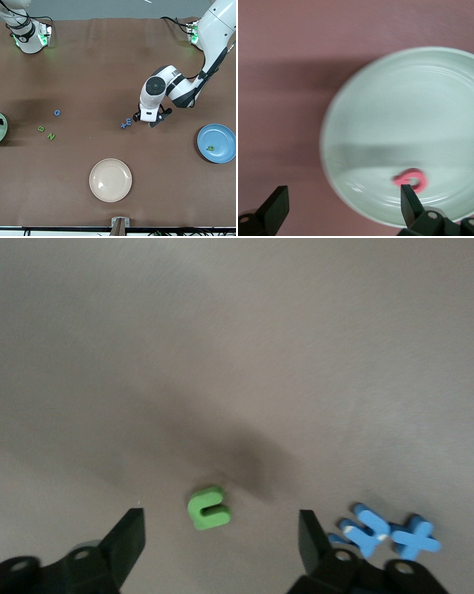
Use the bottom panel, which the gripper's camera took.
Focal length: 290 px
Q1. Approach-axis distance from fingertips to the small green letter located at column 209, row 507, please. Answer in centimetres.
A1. approximately 2.3cm

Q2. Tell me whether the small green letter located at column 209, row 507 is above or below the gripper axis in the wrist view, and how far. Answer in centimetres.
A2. up: 0.3cm

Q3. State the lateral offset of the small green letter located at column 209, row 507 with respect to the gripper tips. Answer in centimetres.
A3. left: 0.9cm

